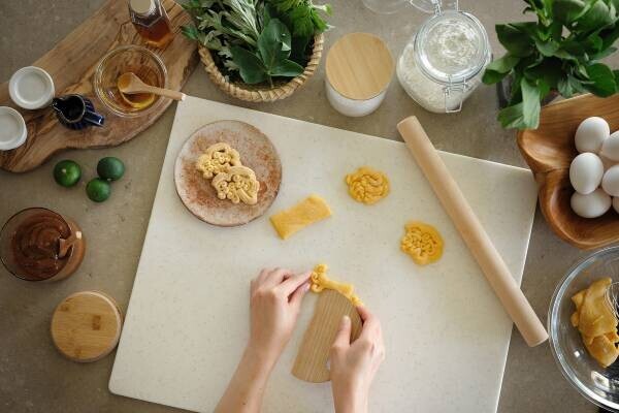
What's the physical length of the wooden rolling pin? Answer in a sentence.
Measured end to end, the wooden rolling pin is approximately 0.39 metres.
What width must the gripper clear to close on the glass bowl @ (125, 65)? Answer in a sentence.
Width-wise, the glass bowl @ (125, 65) comes in at 0.11 metres.
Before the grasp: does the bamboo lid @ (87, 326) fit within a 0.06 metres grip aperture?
no
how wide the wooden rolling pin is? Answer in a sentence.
A gripper closing on the wooden rolling pin needs an opening of about 0.03 metres.
